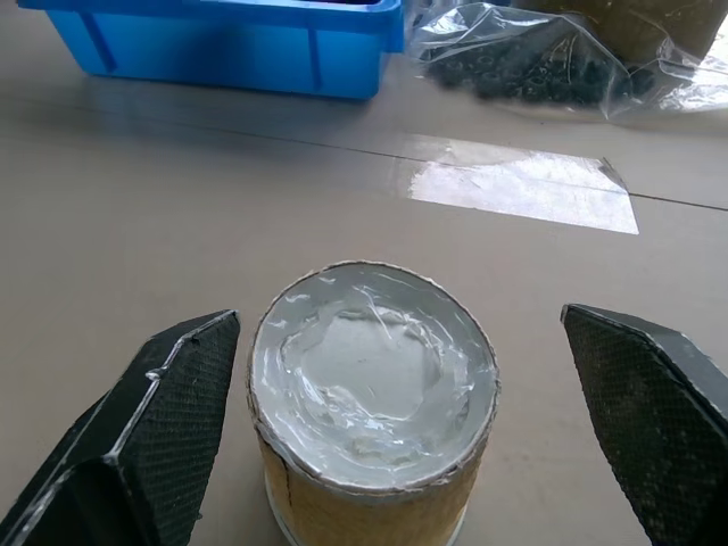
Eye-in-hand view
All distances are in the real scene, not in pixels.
How far is it from the spot at <309, 278> over to the spot at <295, 84>? No need to be exact. Use a full sentence.
The 3D distance between the spot at <309, 278> and the spot at <295, 84> comes to 23 cm.
From the camera's point of view, is the spot at <398, 419> more than 5 cm away? Return a boolean.
true
Does the spot at <309, 278> appear deeper in the image than the spot at <622, 367>? Return a boolean.
true
What distance separates the spot at <311, 423> from the spot at <476, 102>? No need to be exact. Use a full sentence.
The Euclidean distance from the spot at <311, 423> to the spot at <476, 102> measures 26 cm.
What's the depth to the spot at <295, 84>? No need to be exact. Tell me briefly.
The spot at <295, 84> is at a depth of 30 cm.
